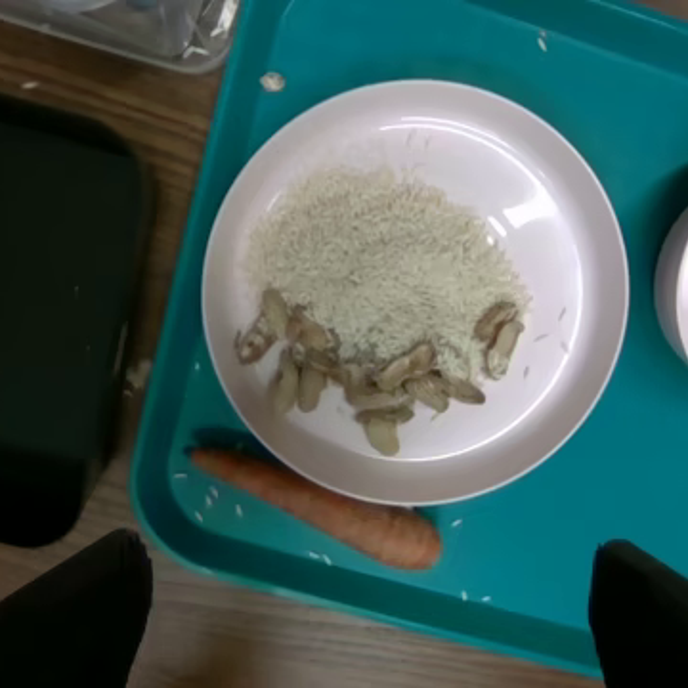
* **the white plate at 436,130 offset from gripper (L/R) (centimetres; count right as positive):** +3
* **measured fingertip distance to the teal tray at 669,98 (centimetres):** 27
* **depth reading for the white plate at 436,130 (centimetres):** 27
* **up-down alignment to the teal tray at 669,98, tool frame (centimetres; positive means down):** -5
